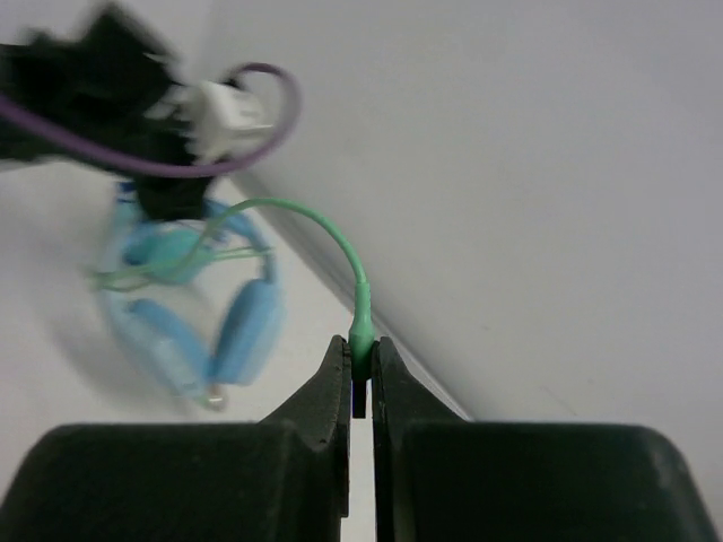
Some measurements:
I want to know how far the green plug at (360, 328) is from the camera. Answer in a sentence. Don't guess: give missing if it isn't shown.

It's about 13.3 cm away.

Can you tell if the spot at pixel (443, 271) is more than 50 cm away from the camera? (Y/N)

Y

